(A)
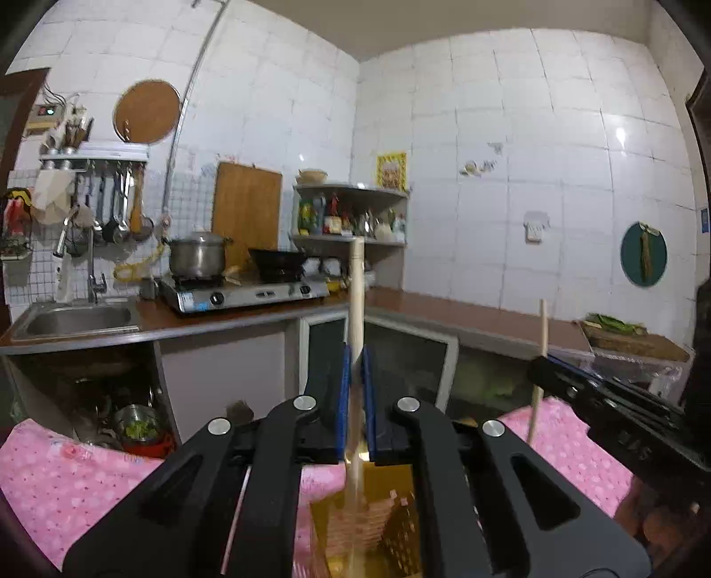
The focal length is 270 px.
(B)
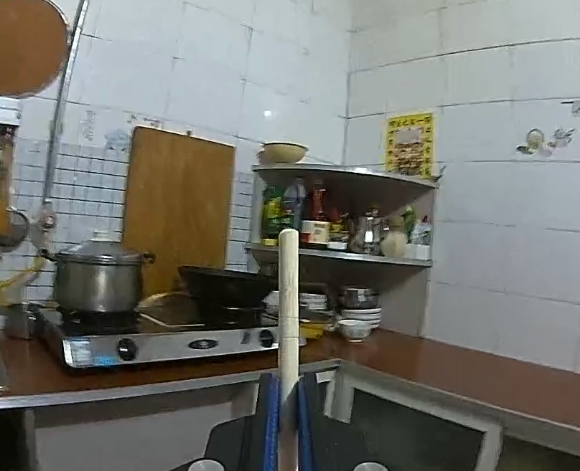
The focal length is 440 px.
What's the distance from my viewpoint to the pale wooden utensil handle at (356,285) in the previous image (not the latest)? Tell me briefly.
Close to 140 millimeters.
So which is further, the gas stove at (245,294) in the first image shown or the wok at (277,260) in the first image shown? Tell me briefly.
The wok is the farther one.
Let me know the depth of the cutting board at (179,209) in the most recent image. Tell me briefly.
1556 millimeters from the camera.
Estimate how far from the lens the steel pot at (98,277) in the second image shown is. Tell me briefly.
The steel pot at (98,277) in the second image shown sits about 1005 millimeters away.
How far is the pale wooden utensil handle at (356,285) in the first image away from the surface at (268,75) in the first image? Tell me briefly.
~1850 millimeters
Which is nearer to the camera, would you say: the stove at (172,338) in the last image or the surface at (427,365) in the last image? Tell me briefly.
The stove at (172,338) in the last image is closer.
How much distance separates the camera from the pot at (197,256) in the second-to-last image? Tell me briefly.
Maybe 901 millimeters.
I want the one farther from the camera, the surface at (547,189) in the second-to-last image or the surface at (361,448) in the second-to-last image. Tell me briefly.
The surface at (547,189) in the second-to-last image, it's more distant.
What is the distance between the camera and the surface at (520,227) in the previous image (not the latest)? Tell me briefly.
Roughly 1303 millimeters from the viewpoint.
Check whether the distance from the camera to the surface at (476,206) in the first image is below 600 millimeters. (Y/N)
N
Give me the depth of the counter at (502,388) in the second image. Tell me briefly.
Depth: 1076 millimeters.
